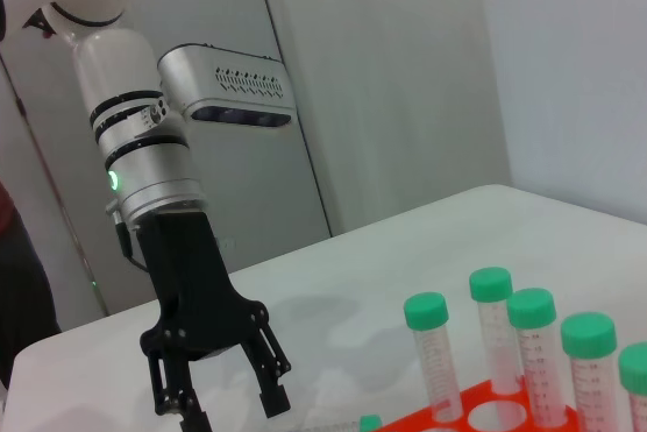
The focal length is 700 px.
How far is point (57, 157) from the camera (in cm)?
194.7
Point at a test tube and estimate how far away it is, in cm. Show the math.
Location: (426, 313)
Edges: (421, 293), (453, 420)
Span in the image = √((453 - 421)² + (420 - 293)²) = 131 px
True span ≈ 7.1 cm
Distance from the camera = focal length · true span / span in the image = 700 · 7.1 / 131 = 37.9 cm
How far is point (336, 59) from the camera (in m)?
1.662
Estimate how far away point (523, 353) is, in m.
0.340
